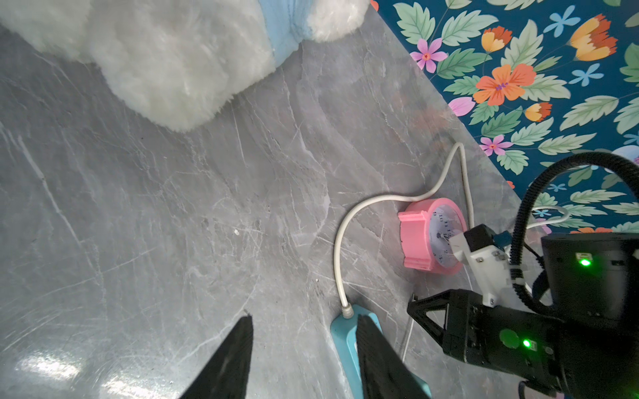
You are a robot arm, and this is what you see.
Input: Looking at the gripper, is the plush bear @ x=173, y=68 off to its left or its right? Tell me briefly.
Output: Left!
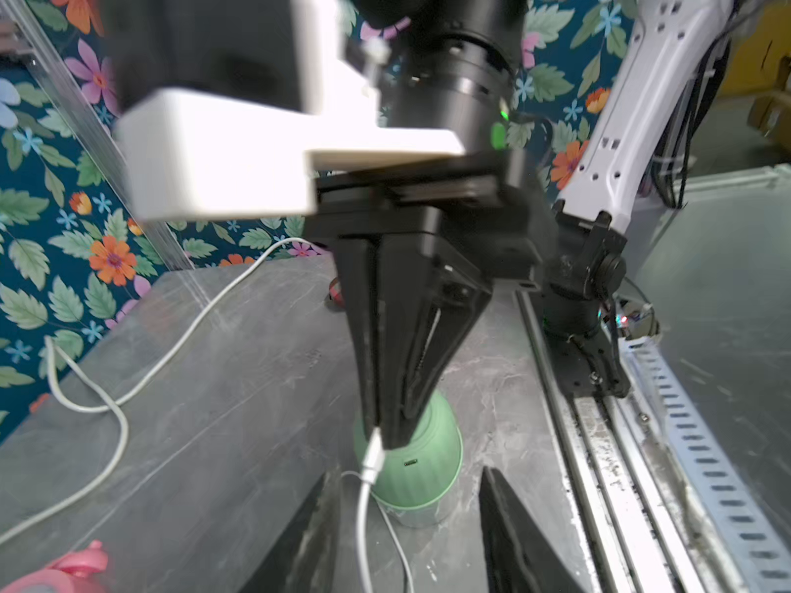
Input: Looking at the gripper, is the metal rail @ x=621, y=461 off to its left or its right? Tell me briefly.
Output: Right!
